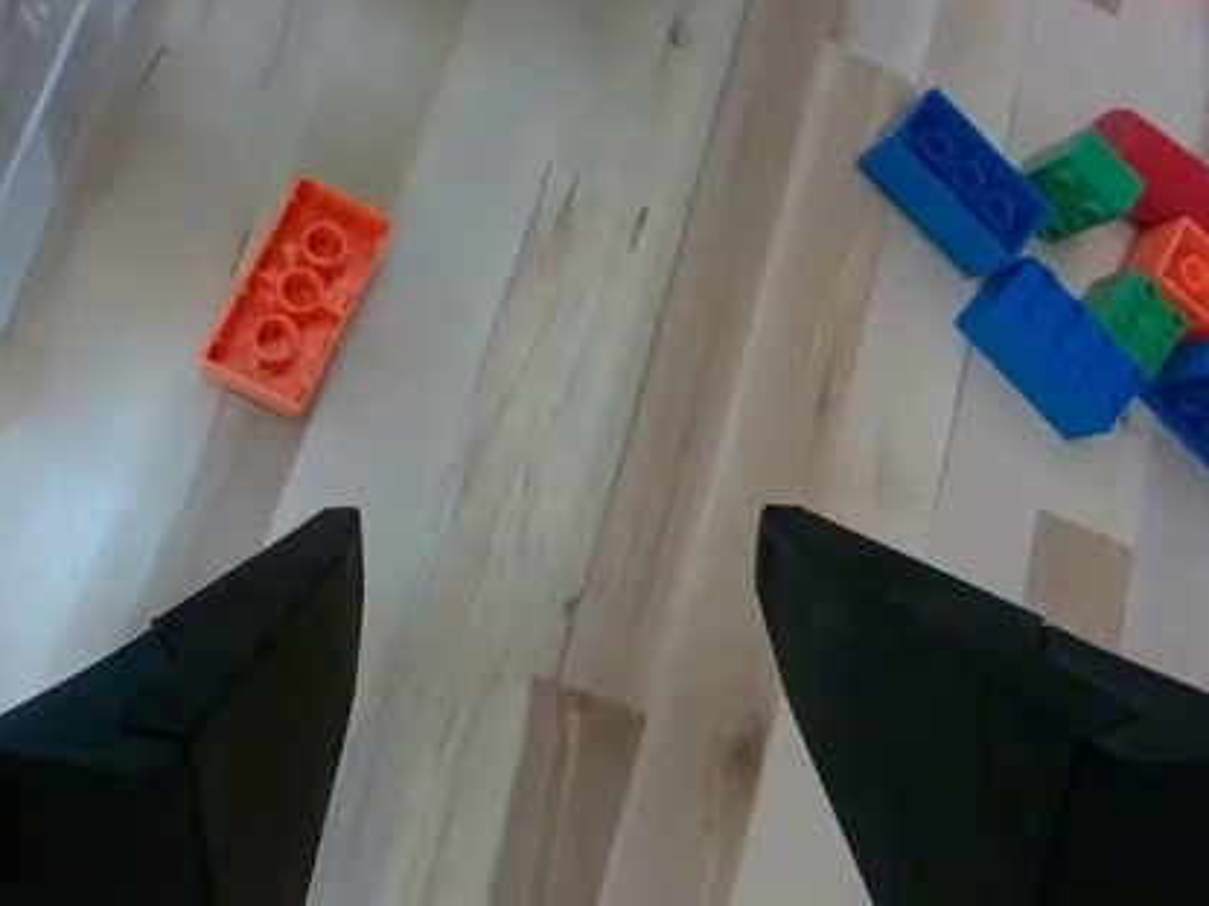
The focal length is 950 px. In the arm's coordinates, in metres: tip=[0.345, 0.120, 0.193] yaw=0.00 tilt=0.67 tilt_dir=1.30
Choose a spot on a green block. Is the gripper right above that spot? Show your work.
Green block: pixel (1082, 173)
Where the gripper would land: (384, 627)
Error right in the image: about 0.252 m
Error up in the image: about 0.163 m
Image right, in the arm's axes = (cos(yaw), sin(yaw)) = (cos(0.00), sin(0.00)) = (1.000, 0.000)
Image up, in the arm's axes = (-sin(yaw), cos(yaw)) = (0.000, 1.000)
Move = error right * image right + error up * image up = 0.252 * (1.000, 0.000) + 0.163 * (0.000, 1.000) = (0.252, 0.163) m
Target = tip + move = (0.345, 0.120) + (0.252, 0.163) = (0.597, 0.283) m
Distance to move = sqrt(0.252^2 + 0.163^2) = 0.300 m
Lined up (within 0.02 m)? 0.300 >= 0.02, so no
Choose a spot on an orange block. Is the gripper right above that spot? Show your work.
Orange block: pixel (304, 284)
Where the gripper would land: (384, 627)
Error right in the image: about -0.029 m
Error up in the image: about 0.096 m
Image right, in the arm's axes = (cos(yaw), sin(yaw)) = (cos(0.00), sin(0.00)) = (1.000, 0.000)
Image up, in the arm's axes = (-sin(yaw), cos(yaw)) = (0.000, 1.000)
Move = error right * image right + error up * image up = -0.029 * (1.000, 0.000) + 0.096 * (0.000, 1.000) = (-0.029, 0.096) m
Target = tip + move = (0.345, 0.120) + (-0.029, 0.096) = (0.316, 0.216) m
Distance to move = sqrt((-0.029)^2 + 0.096^2) = 0.100 m
Lined up (within 0.02 m)? 0.100 >= 0.02, so no
